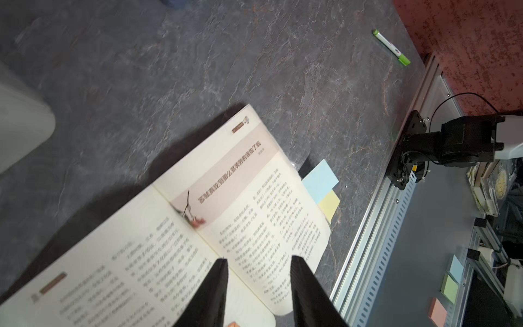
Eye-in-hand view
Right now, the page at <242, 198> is 6.1 inches from the gripper tips.
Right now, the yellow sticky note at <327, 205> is 11.3 inches from the gripper tips.
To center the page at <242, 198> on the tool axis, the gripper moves 0.9 inches to the left and 2.6 inches down.
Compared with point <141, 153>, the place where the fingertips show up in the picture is lower.
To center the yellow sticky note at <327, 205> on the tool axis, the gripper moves 5.1 inches to the right and 5.5 inches down.
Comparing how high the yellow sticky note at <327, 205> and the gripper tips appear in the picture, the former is higher.
